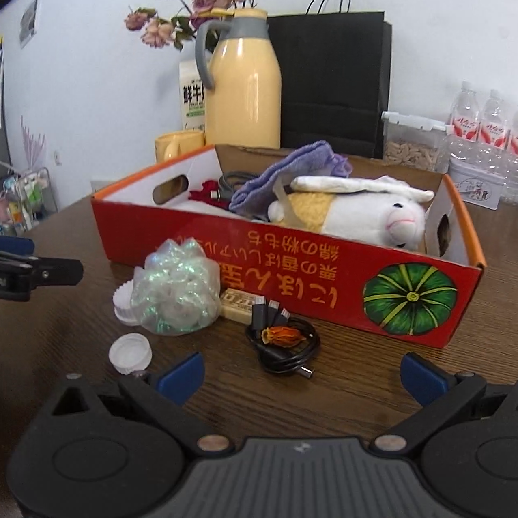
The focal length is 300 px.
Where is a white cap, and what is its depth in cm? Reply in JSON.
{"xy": [130, 354], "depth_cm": 17.2}
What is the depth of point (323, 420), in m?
0.155
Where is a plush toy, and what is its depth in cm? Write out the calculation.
Position in the image: (380, 211)
Endpoints: (292, 193), (425, 219)
Apparent size = sqrt((425 - 292)**2 + (219 - 193)**2) = 136 px
Actual size ~ 9.8 cm
Depth = focal length * actual size / apparent size = 300 * 9.8 / 136 = 21.6 cm
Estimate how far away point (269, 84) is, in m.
0.426
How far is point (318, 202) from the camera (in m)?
0.213
